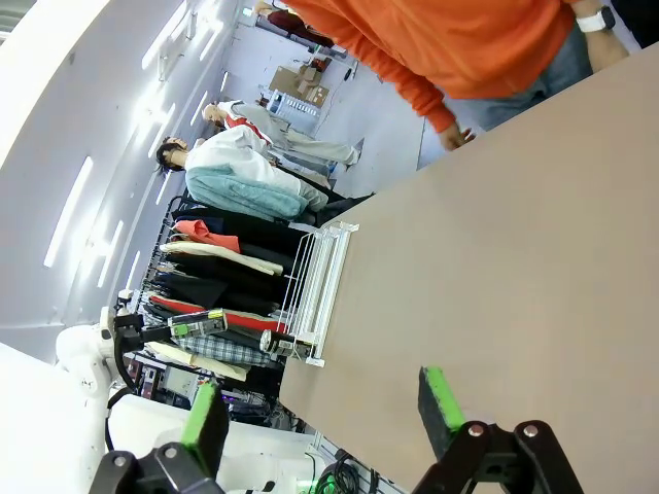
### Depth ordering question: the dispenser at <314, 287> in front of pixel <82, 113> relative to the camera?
Yes

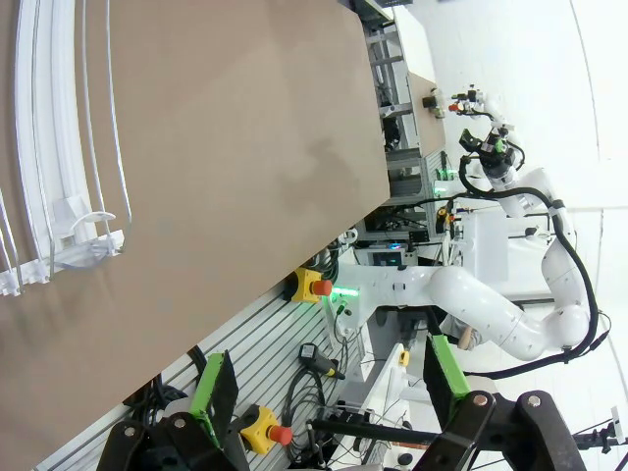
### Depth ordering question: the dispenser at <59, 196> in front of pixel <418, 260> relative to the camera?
Yes

